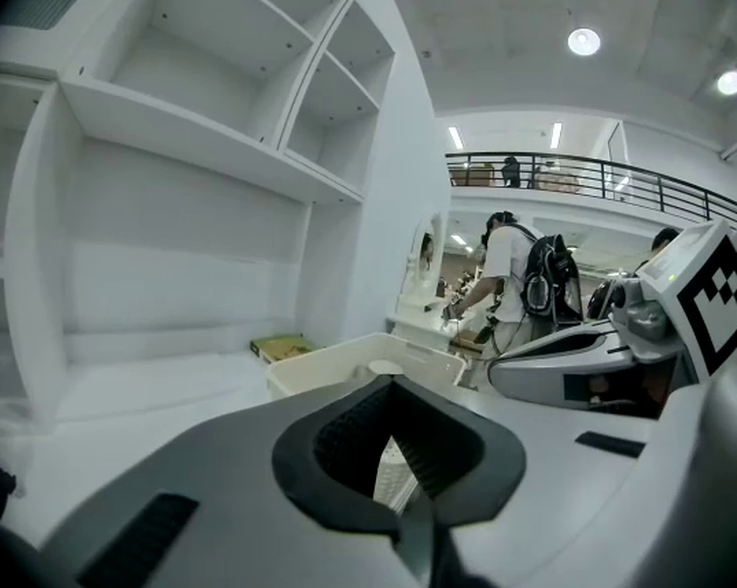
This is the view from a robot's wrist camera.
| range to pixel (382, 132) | 21.3 in. |
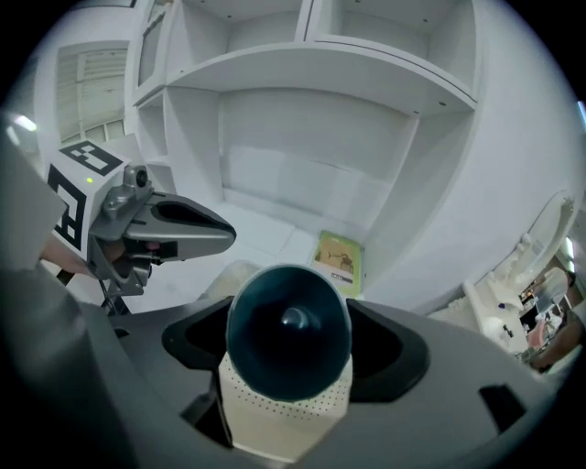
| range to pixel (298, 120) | 15.0 in. |
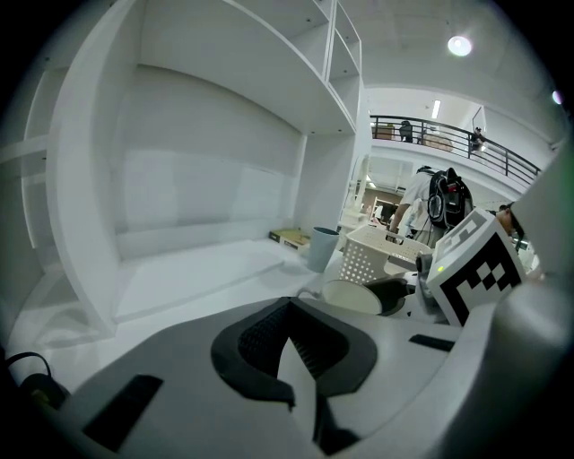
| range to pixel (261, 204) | 21.1 in. |
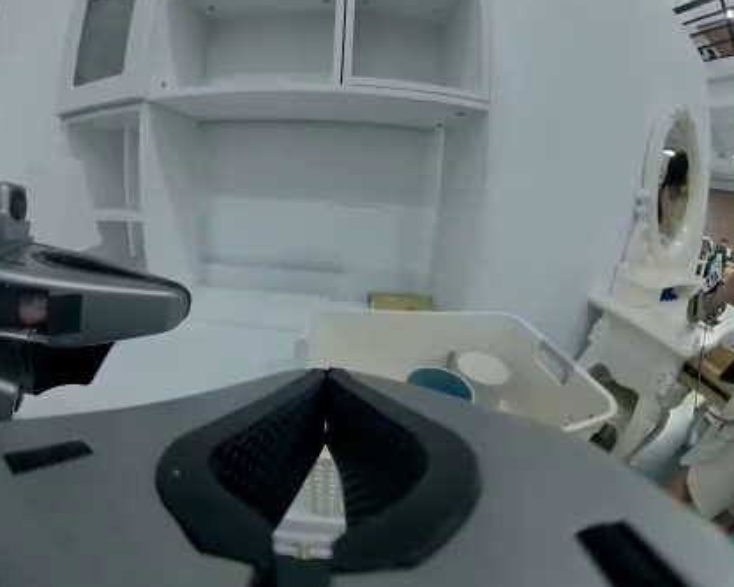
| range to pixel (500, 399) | 15.0 in. |
